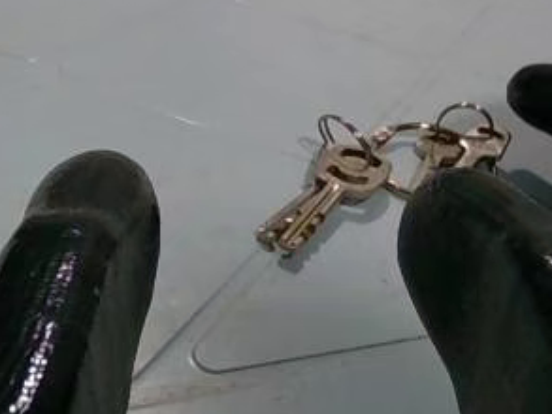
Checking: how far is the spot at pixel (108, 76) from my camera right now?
26.6 cm.
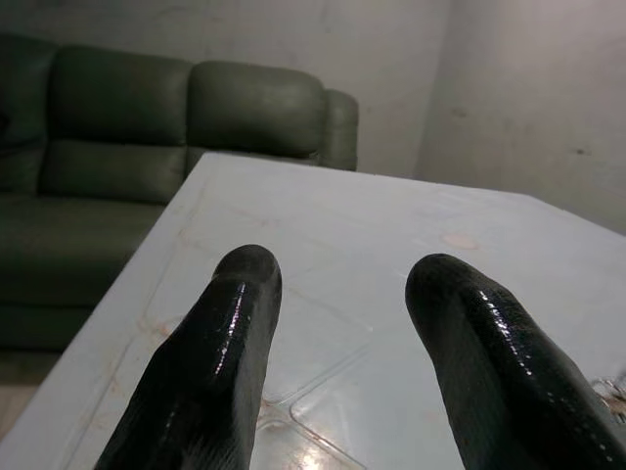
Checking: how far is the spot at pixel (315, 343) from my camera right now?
29.6 cm.
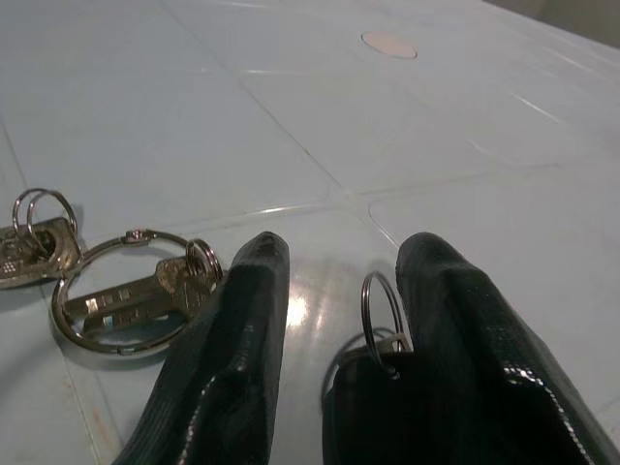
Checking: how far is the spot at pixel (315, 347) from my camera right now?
10.5 cm.
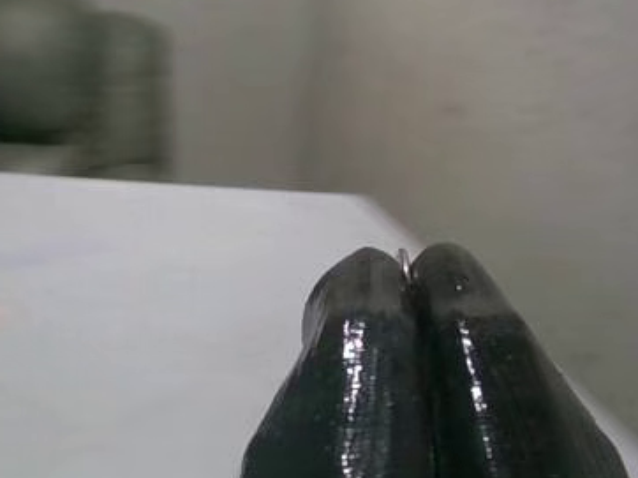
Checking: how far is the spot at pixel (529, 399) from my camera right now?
6.5 cm.
